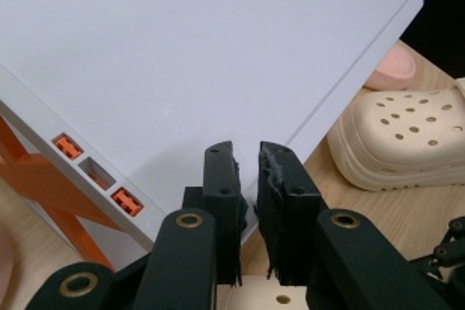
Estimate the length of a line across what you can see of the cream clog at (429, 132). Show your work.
True size ≈ 10.4 cm
Endpoints: (423, 92), (437, 184)
Apparent size = √((437 - 423)² + (184 - 92)²) = 93 px
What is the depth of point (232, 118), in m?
0.126
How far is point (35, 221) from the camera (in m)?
0.252
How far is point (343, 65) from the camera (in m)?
0.159
